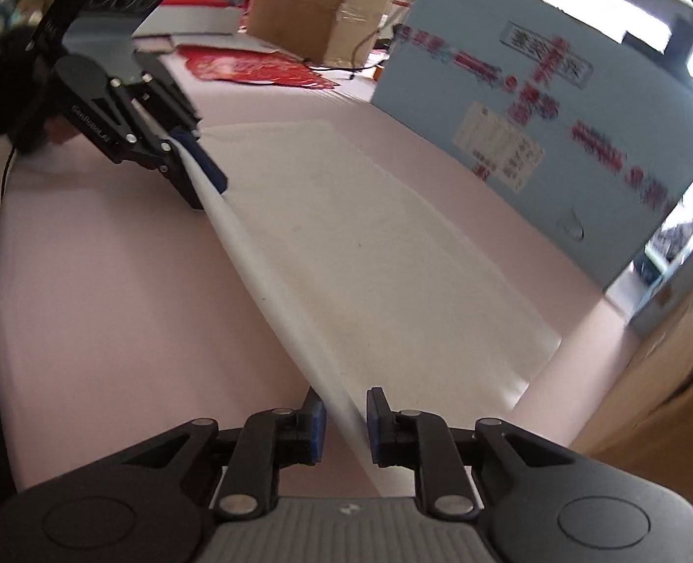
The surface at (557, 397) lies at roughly 226mm from the camera.
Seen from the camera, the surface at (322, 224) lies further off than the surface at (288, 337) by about 90mm.
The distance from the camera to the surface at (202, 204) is 223mm.
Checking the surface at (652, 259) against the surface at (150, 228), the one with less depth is the surface at (150, 228).
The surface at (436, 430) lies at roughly 87mm from the camera.
